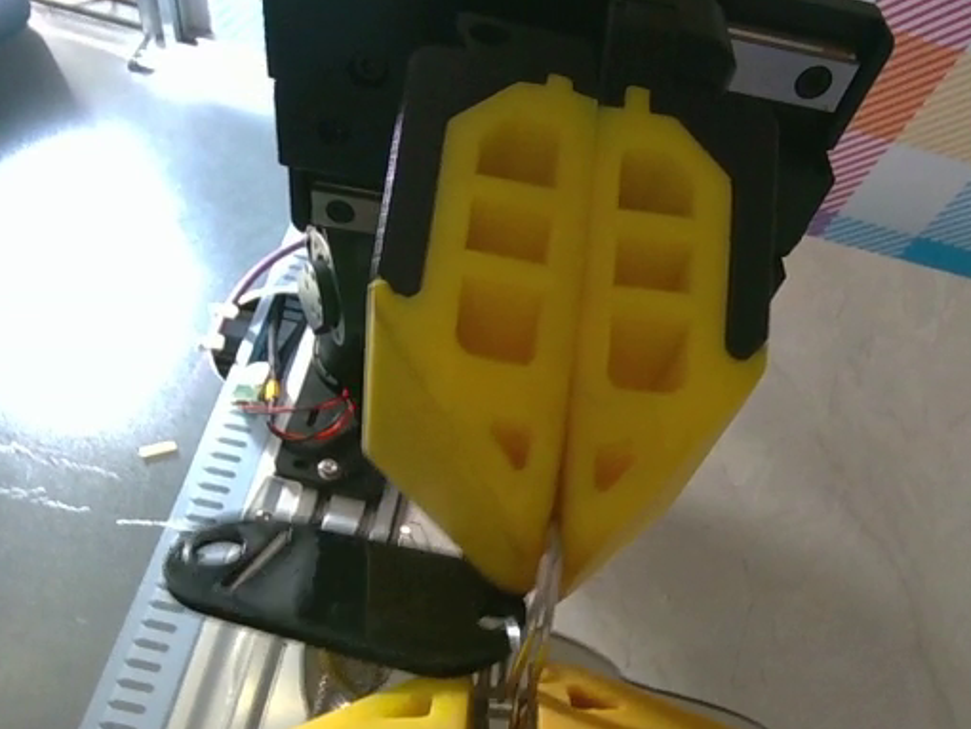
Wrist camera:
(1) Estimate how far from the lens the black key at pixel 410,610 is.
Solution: 9.2cm
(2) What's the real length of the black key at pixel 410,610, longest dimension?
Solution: 4.3cm
